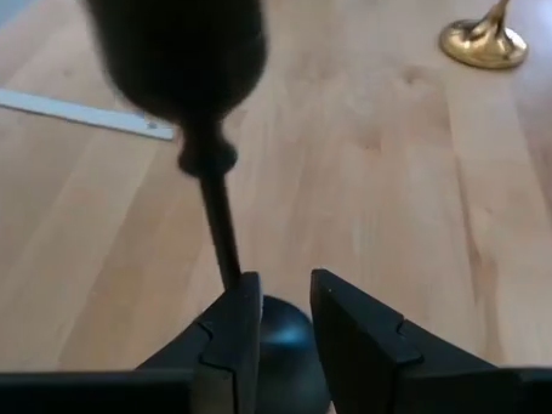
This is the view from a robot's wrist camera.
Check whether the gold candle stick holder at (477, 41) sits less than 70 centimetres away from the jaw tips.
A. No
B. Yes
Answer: B
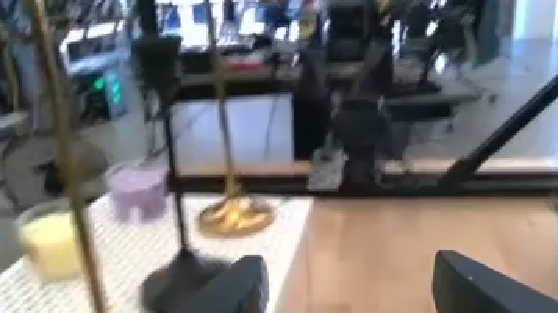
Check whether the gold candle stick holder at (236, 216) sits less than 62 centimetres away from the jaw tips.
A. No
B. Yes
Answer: B
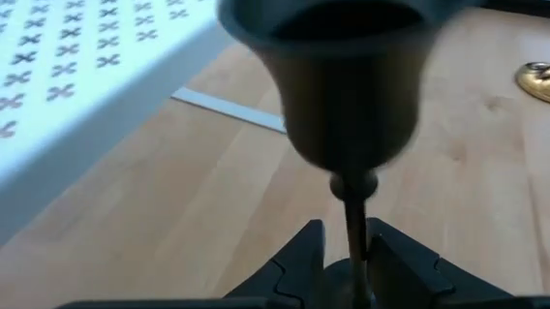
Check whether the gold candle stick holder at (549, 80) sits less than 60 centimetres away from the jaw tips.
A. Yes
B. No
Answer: A
